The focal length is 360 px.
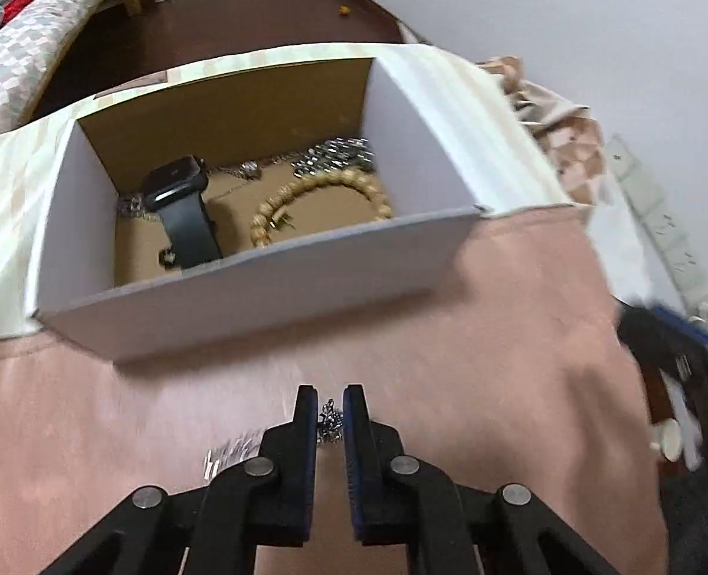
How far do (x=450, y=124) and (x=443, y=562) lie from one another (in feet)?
0.935

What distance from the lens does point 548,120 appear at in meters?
0.582

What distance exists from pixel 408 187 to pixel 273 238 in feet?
0.258

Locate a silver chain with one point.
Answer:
[331,424]

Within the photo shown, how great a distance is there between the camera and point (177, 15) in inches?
49.13

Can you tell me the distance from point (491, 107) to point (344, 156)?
0.160 m

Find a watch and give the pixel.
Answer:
[180,201]

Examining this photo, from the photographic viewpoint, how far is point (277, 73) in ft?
0.551

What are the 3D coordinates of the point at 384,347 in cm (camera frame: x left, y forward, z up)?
(-1.5, 17.6, -3.0)

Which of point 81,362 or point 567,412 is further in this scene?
point 567,412

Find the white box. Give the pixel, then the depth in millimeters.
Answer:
[266,290], 134 millimeters

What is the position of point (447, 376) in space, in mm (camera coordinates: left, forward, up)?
(-47, 173, -44)

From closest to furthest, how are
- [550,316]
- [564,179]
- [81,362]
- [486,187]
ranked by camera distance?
[81,362], [550,316], [486,187], [564,179]

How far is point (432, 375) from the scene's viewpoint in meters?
0.172

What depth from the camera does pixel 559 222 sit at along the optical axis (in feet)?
0.766

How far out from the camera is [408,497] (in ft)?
0.226

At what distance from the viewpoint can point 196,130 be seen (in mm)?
180

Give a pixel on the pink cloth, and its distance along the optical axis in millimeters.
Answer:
(88,431), 135 millimeters

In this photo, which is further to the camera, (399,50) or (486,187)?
(399,50)

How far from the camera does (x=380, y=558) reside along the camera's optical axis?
0.130 meters

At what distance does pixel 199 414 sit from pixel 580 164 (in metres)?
0.732
